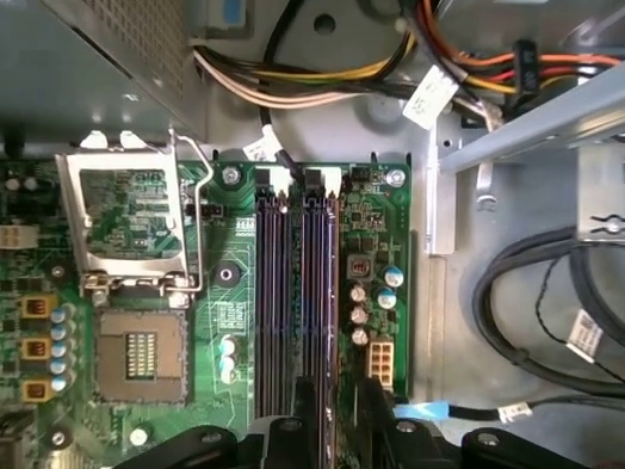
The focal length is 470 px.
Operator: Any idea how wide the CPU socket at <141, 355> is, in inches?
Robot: It's about 1.6 inches across.
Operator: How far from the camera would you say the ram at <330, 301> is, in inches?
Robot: Maybe 7.7 inches.
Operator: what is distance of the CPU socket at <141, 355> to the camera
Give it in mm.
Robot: Approximately 207 millimetres.
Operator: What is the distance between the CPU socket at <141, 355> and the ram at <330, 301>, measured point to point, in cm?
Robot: 8.8 centimetres
